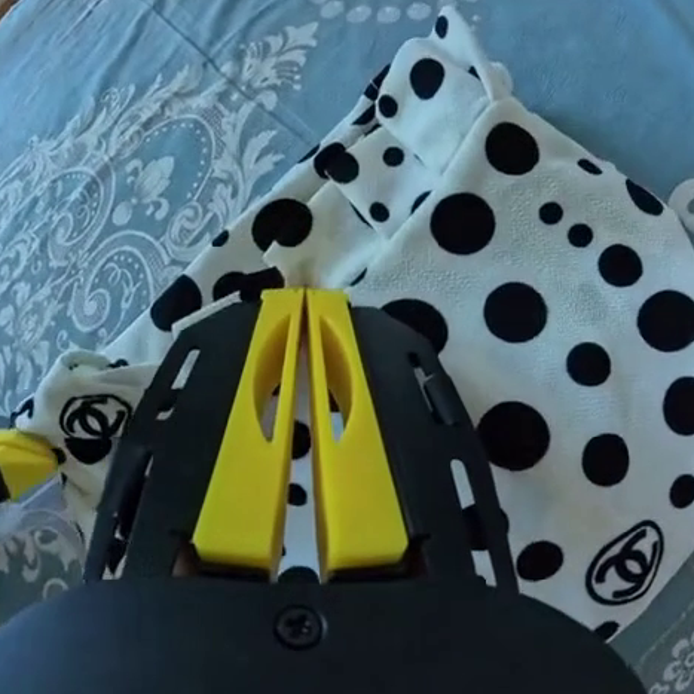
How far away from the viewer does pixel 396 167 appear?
0.825 feet

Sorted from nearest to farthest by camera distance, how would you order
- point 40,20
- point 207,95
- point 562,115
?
point 562,115 → point 207,95 → point 40,20

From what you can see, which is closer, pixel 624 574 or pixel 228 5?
pixel 624 574

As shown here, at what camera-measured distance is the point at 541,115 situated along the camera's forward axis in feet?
0.884

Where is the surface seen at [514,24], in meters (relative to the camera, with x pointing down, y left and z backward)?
(-0.276, -0.157, -0.283)

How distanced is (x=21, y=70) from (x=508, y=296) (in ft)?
2.613

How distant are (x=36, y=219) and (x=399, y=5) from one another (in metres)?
0.453

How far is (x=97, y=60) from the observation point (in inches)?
15.84

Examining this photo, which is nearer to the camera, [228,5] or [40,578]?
[40,578]

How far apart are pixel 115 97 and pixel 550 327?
0.497m

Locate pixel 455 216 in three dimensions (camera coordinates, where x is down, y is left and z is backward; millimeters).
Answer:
(-76, -65, -234)

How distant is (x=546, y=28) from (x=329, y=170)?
0.247 meters

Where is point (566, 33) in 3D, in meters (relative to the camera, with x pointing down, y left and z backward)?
(-0.262, -0.201, -0.270)

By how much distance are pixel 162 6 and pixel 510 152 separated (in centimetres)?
50.1

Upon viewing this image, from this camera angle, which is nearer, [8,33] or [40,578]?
[40,578]

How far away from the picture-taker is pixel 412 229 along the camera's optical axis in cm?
24.0

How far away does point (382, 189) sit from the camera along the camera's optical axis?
252mm

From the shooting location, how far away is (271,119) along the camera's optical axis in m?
0.321

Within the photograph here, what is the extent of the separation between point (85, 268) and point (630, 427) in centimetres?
44.5

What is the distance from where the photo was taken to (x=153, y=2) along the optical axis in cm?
39.8

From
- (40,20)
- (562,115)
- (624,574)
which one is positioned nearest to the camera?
(624,574)

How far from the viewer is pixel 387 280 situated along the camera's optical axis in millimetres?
246

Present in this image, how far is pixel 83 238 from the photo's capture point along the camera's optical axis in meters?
0.350
